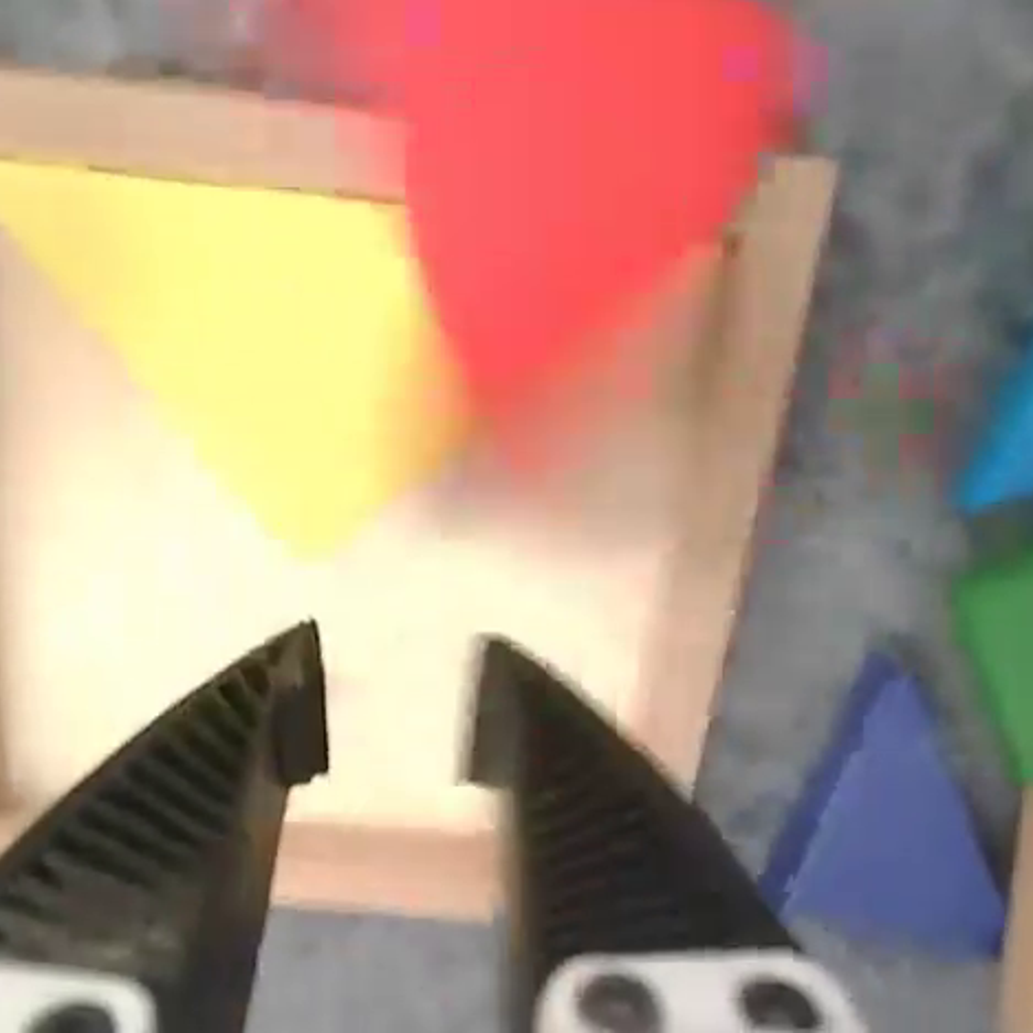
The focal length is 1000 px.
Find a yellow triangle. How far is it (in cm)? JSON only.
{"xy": [232, 331], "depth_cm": 12.8}
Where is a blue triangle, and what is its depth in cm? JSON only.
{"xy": [890, 838], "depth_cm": 15.5}
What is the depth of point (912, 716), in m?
0.15
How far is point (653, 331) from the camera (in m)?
0.13
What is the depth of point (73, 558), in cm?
14.7
